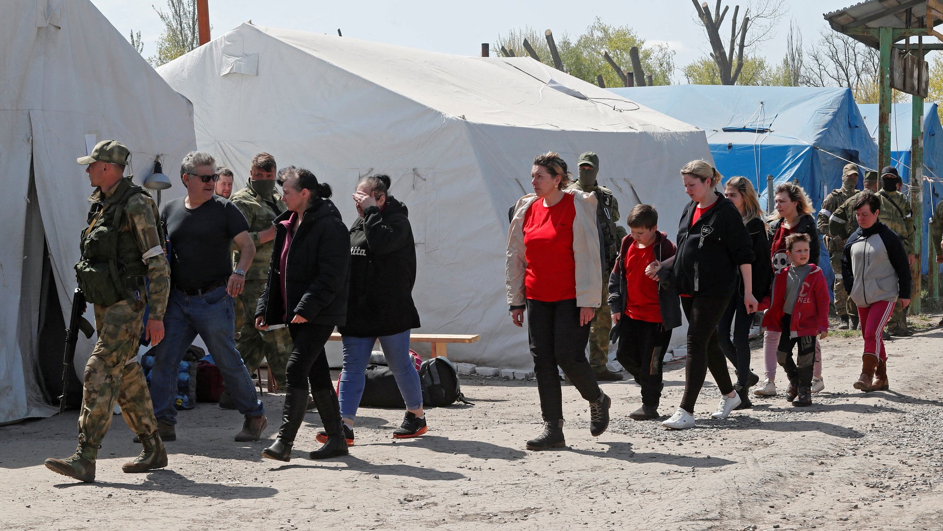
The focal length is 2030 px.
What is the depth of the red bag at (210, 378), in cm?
1623.4
